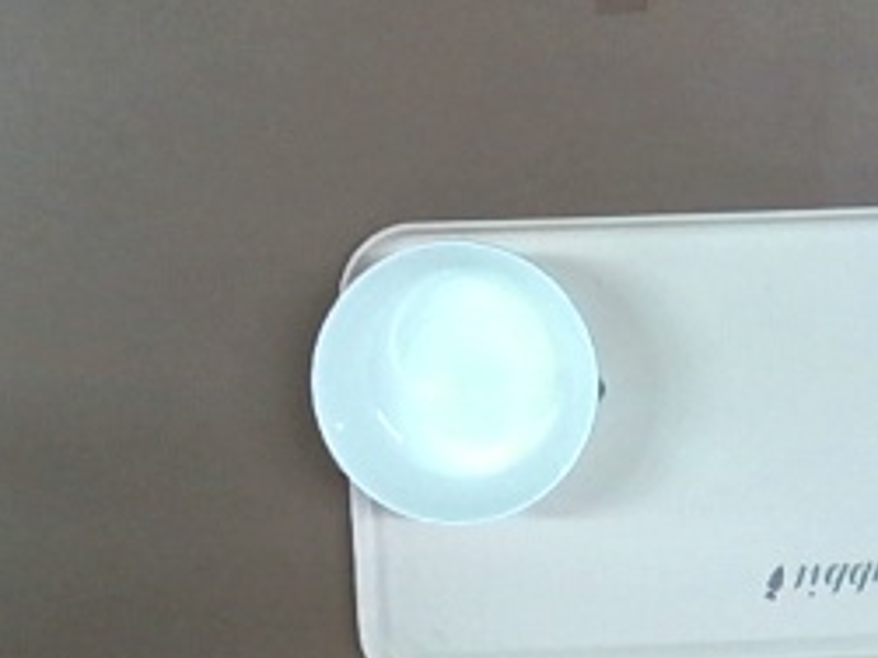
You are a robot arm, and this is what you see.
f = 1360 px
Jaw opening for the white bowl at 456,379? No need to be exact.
Around 120 mm, I'd say.

